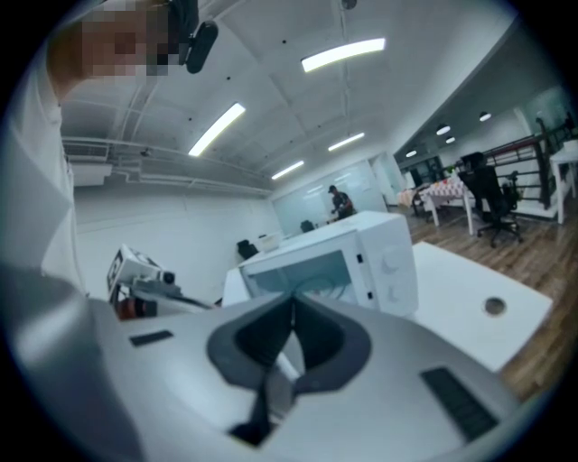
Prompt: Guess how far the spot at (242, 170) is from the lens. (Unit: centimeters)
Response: 449.5 cm

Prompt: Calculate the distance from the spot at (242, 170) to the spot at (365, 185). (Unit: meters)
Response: 4.546 m

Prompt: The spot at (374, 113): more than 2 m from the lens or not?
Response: Yes

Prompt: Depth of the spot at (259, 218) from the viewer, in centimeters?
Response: 505.3 cm

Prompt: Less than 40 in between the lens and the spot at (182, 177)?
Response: No

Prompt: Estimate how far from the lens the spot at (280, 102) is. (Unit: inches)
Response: 99.5 in

